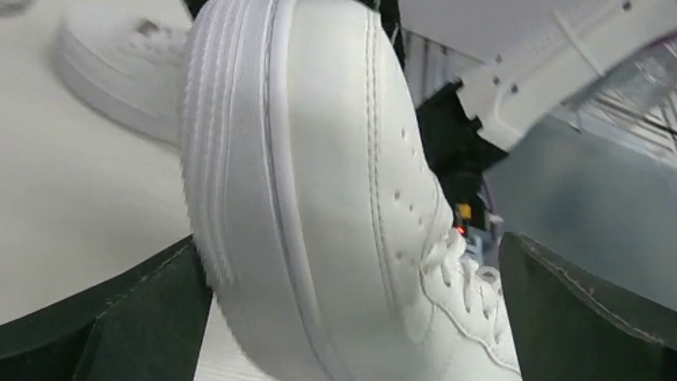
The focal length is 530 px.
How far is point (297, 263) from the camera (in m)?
0.133
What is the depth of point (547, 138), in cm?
76.4
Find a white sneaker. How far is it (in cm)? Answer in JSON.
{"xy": [350, 292], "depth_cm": 14.3}
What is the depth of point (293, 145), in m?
0.121
